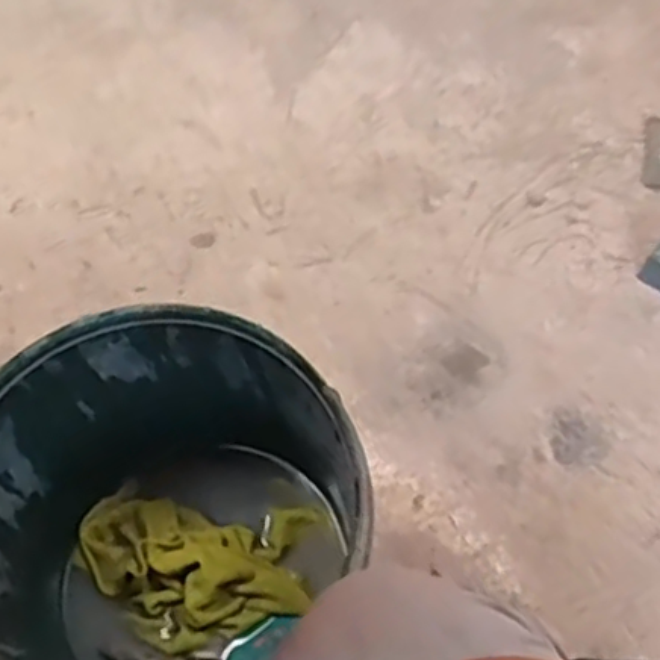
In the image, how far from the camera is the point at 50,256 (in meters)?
1.088

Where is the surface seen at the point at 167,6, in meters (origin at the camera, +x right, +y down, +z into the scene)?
(-0.233, -0.462, 1.268)

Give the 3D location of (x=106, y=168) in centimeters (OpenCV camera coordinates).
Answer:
(-29.0, -20.8, 114.2)

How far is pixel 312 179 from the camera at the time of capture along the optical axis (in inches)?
44.19

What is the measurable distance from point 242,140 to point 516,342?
1.499 ft

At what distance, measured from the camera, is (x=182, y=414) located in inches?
31.81

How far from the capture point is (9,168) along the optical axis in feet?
3.790

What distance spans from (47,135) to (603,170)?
731 mm

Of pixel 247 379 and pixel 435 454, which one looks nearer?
pixel 247 379

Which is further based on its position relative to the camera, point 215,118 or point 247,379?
point 215,118

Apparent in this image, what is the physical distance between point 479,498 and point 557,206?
39.9 centimetres

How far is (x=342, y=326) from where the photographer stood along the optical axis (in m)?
1.006

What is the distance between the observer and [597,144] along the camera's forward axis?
1.127m

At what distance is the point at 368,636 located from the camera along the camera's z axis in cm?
43.8

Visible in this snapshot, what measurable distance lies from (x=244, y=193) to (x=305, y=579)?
0.533 metres

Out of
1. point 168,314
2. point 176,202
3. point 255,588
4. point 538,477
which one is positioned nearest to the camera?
point 168,314

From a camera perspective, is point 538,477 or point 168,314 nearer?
point 168,314

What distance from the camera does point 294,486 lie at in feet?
2.722

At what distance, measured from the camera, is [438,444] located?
3.053 ft

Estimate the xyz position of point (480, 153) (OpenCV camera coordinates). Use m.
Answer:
(0.196, -0.227, 1.119)

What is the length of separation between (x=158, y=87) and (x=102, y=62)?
0.306 ft

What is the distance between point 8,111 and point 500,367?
0.751m

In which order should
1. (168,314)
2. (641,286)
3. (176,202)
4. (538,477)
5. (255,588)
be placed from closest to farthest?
1. (168,314)
2. (255,588)
3. (538,477)
4. (641,286)
5. (176,202)
